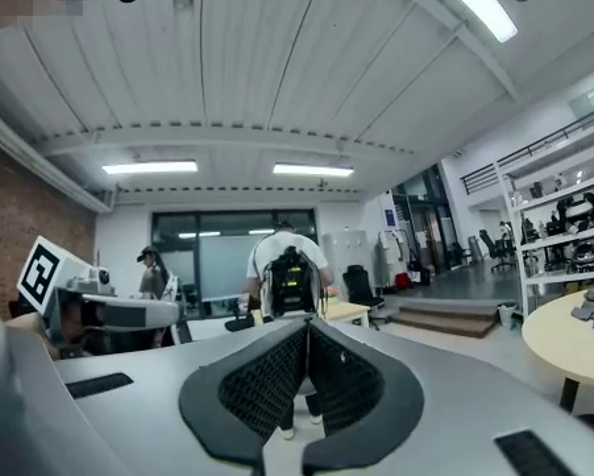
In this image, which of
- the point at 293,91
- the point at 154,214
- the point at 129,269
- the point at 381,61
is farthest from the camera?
the point at 154,214

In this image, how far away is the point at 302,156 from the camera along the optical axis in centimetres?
289.1

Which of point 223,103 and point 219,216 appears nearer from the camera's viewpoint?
point 223,103

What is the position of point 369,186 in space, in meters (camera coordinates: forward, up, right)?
(4.327, 1.184, 1.684)

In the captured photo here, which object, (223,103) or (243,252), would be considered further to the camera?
(243,252)

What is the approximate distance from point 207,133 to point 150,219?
257.1 centimetres

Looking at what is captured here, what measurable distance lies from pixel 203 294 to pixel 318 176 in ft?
10.523

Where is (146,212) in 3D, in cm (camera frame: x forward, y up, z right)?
(337.3, 45.1, -296.5)

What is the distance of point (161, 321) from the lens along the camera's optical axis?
0.496ft

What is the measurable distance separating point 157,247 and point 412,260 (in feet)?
19.937

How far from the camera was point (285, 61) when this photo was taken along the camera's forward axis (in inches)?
50.93

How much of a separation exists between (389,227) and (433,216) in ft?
7.576

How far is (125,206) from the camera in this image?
3.233 metres

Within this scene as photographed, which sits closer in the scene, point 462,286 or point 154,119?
point 154,119

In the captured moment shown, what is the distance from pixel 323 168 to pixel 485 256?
7.489 m

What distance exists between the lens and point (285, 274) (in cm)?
117.9

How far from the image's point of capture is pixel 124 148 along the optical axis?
199.4 centimetres

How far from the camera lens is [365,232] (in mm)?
4129

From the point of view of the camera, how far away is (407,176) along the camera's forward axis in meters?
3.344

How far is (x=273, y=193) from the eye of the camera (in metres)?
4.089

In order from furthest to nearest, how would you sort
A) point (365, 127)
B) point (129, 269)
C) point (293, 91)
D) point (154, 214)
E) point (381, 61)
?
point (154, 214) → point (129, 269) → point (365, 127) → point (293, 91) → point (381, 61)

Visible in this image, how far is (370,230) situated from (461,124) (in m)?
3.030

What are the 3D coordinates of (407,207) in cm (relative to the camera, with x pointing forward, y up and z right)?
(549.1, 89.3, 337.1)
